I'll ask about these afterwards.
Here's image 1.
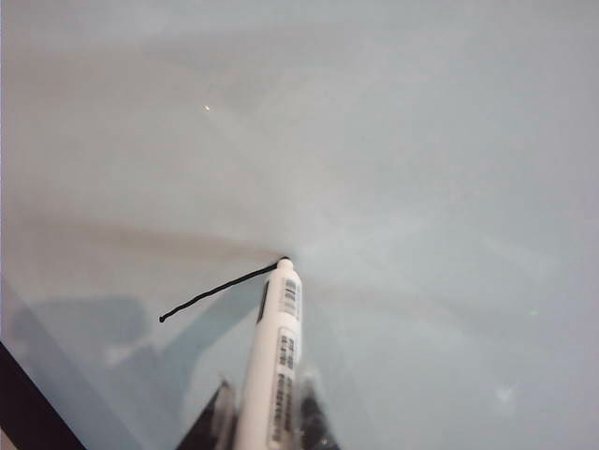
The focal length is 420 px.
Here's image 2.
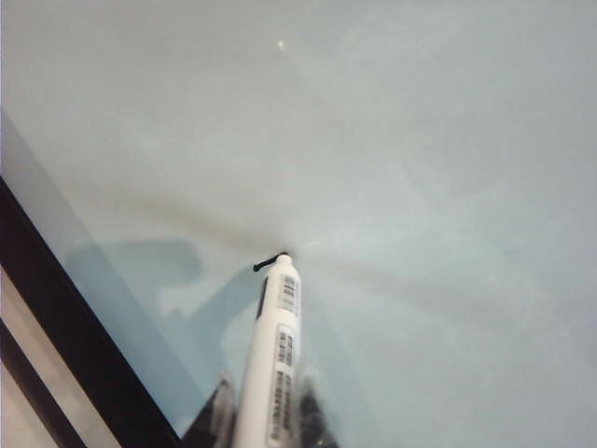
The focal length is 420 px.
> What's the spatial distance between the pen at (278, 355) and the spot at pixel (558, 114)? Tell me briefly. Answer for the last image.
About 103 mm.
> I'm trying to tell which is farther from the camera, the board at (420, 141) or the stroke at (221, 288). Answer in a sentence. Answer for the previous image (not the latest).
The more distant is the stroke.
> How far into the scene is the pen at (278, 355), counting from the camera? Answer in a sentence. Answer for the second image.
The pen at (278, 355) sits about 115 mm away.
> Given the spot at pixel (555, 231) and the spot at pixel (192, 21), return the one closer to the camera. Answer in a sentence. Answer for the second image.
The spot at pixel (555, 231) is nearer the lens.
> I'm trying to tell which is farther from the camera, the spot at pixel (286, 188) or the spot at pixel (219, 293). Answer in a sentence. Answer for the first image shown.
The spot at pixel (219, 293) is further away.
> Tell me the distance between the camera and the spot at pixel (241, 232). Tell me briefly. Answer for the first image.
Roughly 211 mm from the viewpoint.
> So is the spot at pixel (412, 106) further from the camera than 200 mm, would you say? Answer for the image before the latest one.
No
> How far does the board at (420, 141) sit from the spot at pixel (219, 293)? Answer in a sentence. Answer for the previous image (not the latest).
It's about 133 mm.
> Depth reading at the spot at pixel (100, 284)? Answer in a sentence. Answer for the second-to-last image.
I'd say 277 mm.
